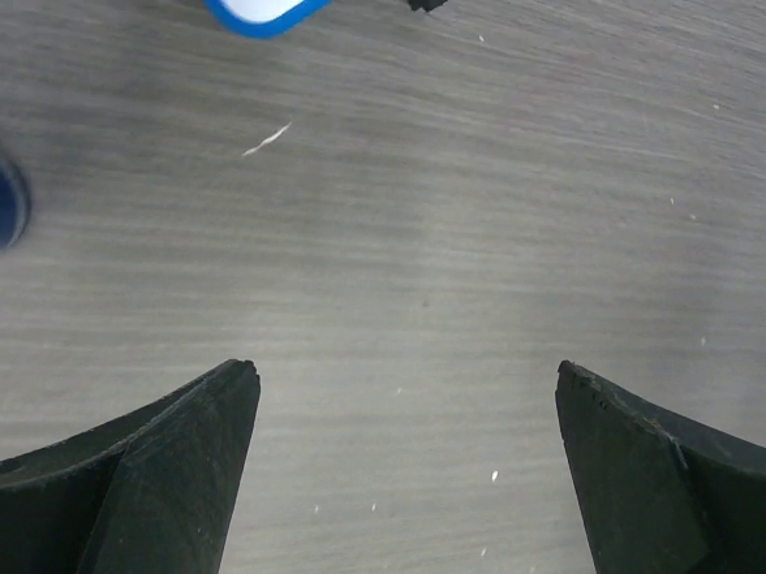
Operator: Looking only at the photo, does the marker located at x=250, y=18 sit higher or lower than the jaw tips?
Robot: higher
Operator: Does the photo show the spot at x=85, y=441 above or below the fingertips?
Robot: below
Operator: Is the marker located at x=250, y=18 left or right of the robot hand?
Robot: left
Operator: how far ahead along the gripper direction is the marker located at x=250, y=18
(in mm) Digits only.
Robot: 126
